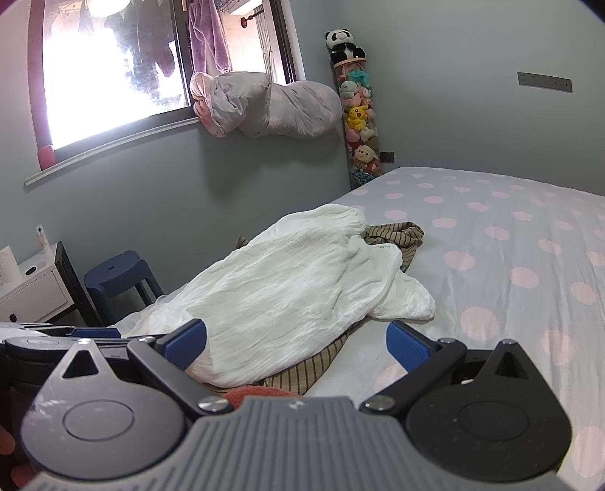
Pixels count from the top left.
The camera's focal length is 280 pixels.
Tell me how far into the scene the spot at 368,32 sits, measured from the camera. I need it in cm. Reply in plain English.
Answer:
The estimated depth of the spot at 368,32 from the camera is 173.4 centimeters.
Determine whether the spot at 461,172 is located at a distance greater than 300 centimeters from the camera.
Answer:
No.
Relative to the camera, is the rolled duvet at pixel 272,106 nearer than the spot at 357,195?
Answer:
No.
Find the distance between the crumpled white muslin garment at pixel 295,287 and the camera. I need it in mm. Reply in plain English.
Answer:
The distance between the lens and the crumpled white muslin garment at pixel 295,287 is 489 millimeters.
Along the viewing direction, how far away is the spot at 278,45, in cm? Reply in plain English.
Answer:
From where the picture was taken, the spot at 278,45 is about 174.1 centimeters away.
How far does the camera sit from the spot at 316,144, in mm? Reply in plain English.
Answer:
The spot at 316,144 appears at a camera distance of 2016 millimeters.
